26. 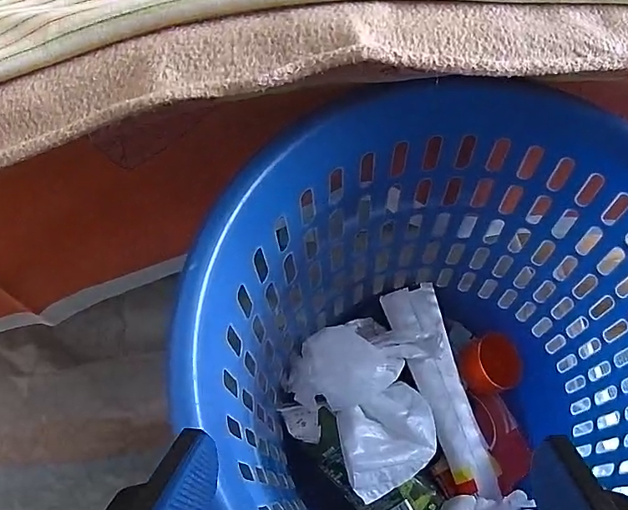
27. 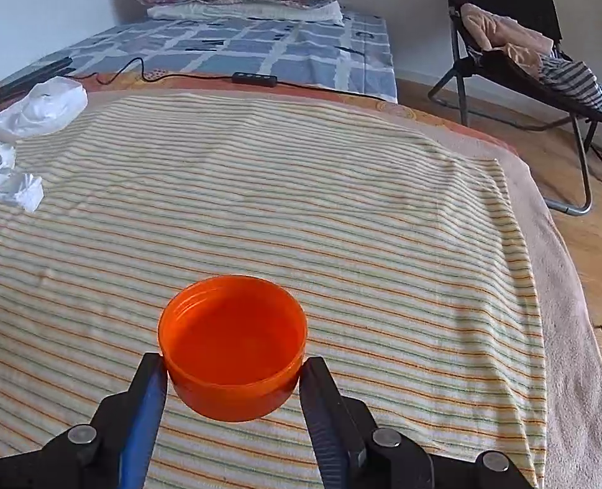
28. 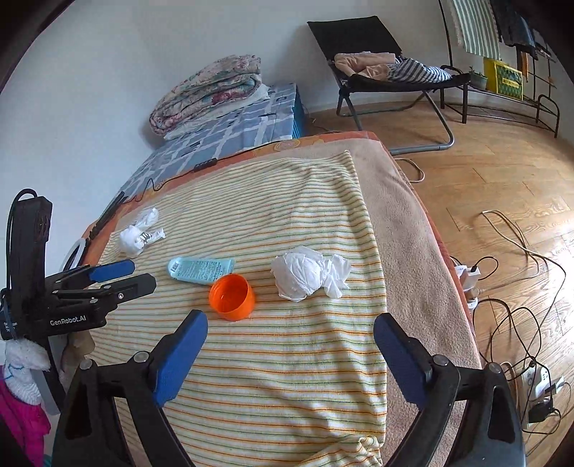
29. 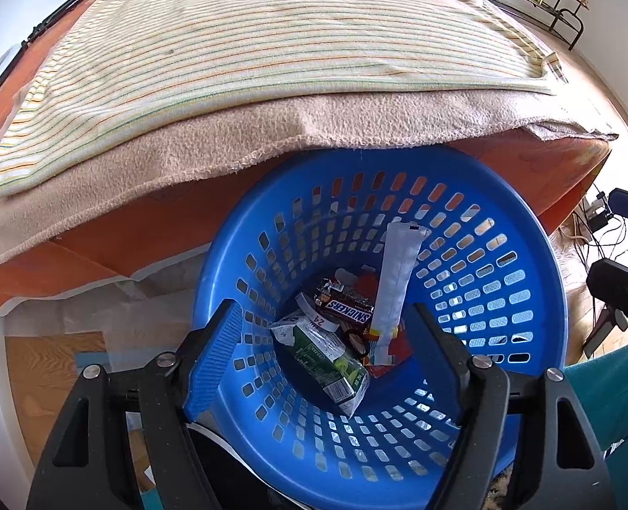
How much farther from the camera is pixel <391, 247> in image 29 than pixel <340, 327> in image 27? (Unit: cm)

3.7 cm

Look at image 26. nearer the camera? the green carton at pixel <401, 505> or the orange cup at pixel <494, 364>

The green carton

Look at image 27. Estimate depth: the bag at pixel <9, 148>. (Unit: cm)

About 14.3 cm

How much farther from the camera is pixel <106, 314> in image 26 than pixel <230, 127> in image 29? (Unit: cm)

31.0 cm

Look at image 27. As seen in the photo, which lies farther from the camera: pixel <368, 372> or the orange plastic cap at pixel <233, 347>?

Pixel <368, 372>

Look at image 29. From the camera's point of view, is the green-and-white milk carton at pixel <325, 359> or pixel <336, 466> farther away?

The green-and-white milk carton at pixel <325, 359>

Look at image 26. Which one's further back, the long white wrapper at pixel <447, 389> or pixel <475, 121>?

The long white wrapper at pixel <447, 389>

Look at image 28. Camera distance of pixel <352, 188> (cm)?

About 28.0 cm

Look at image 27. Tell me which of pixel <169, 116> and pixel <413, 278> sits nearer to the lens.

Pixel <413, 278>

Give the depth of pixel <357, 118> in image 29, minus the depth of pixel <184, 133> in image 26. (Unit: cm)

-7.7 cm

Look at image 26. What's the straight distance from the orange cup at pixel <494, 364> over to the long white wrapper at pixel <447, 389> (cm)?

About 5.8 cm

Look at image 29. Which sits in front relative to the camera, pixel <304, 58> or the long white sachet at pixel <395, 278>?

Pixel <304, 58>

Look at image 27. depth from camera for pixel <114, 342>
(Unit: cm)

About 19.8 cm

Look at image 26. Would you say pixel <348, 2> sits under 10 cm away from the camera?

No

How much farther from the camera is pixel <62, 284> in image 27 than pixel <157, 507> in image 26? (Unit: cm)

14.3 cm

